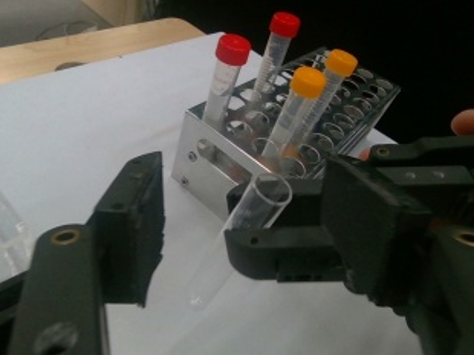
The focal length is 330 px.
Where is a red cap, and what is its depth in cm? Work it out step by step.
Location: (233, 48)
Edges: (217, 44), (248, 55)
Size in pixels = √((248 − 217)² + (55 − 44)²) = 33 px
Physical size ≈ 2.0 cm
Distance from the camera = focal length × physical size ÷ size in pixels = 330 × 2.0 ÷ 33 = 20.0 cm
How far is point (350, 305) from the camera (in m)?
0.249
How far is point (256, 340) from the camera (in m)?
0.217
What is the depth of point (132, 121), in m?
0.337
